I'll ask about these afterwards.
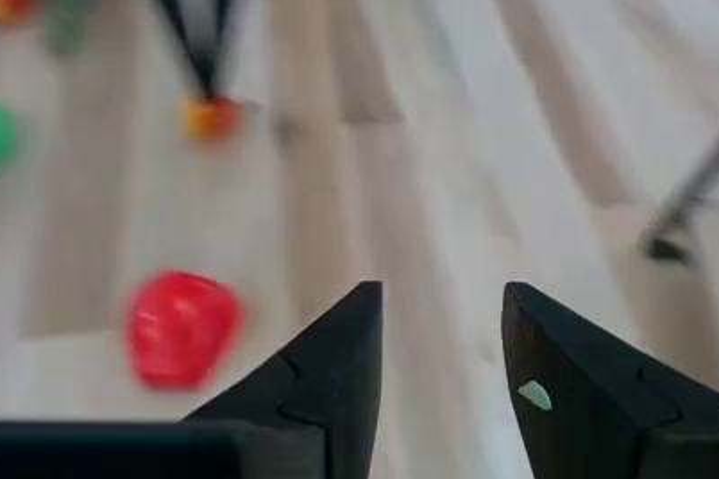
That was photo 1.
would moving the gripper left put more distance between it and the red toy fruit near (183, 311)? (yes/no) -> No.
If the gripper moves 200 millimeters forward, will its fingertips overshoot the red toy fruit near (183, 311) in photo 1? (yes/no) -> Yes.
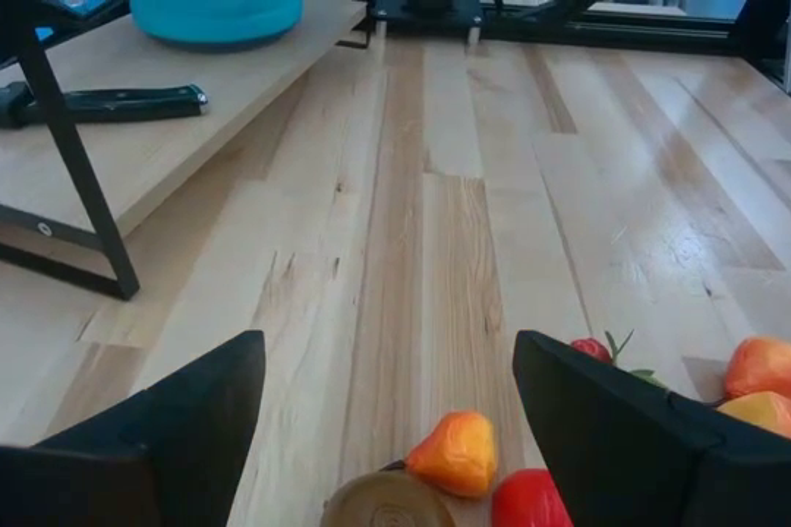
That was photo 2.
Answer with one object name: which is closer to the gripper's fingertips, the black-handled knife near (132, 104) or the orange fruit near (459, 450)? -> The orange fruit.
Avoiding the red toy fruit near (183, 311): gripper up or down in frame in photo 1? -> Up.
